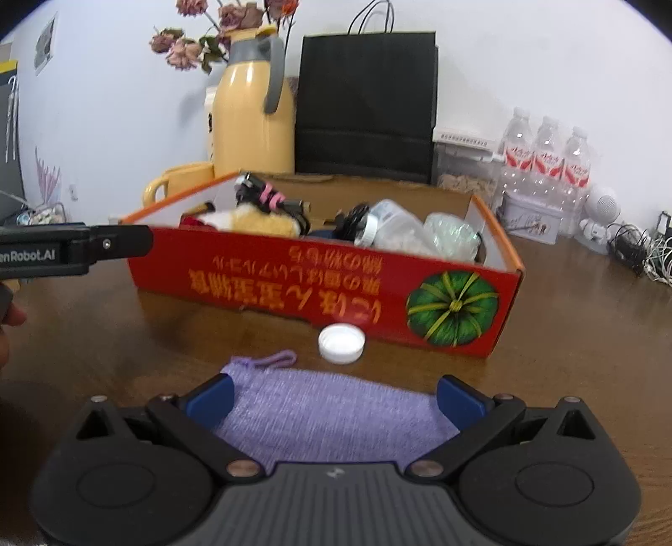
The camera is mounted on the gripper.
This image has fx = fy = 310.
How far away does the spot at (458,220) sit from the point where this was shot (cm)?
27.9 cm

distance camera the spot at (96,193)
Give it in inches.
39.6 in

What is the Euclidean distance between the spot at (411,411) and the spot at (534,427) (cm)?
9.2 cm

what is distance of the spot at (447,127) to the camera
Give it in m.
0.522 m

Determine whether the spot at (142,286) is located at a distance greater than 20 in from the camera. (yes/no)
no

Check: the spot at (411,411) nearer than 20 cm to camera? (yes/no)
yes

